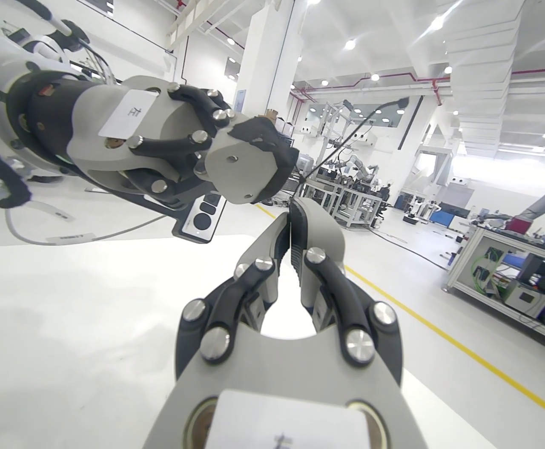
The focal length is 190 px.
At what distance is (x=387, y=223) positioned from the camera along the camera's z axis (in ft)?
17.706

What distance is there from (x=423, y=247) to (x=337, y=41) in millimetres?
5536

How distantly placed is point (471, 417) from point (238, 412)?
70.31 inches

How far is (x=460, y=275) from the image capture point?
2465 mm

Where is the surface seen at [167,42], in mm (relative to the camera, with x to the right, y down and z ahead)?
(-3810, -5281, 5976)

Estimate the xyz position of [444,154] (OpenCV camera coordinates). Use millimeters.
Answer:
(4880, -1730, 5935)

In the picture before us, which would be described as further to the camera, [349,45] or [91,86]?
[349,45]

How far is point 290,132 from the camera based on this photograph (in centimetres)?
535.9

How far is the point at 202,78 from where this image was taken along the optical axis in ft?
20.233

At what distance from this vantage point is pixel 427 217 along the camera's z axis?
6.286 metres

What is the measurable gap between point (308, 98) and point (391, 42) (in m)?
2.817

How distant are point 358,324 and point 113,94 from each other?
176 millimetres

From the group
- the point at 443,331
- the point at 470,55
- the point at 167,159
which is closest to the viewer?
the point at 167,159

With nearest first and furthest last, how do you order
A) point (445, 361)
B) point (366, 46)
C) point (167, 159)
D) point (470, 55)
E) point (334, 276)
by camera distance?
point (334, 276) < point (167, 159) < point (445, 361) < point (470, 55) < point (366, 46)

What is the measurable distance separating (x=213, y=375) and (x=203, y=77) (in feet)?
26.261

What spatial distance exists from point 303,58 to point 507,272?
673.5 cm

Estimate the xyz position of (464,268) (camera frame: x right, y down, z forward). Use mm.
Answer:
(2259, 758, 2444)

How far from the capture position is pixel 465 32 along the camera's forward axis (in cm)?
322.1

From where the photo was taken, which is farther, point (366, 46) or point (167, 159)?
point (366, 46)

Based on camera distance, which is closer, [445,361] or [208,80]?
[445,361]

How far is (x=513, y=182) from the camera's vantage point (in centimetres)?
516.8

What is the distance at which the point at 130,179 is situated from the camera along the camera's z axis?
0.344ft

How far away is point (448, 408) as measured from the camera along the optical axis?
1.076 feet
